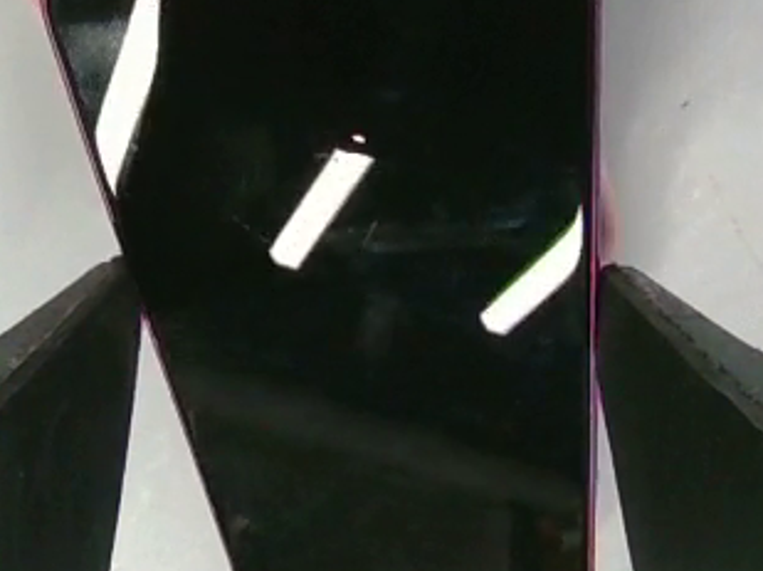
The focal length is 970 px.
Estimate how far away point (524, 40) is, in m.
0.12
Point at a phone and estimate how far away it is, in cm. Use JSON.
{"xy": [332, 85], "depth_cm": 12.5}
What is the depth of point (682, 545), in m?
0.11
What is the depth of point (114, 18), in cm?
12.7
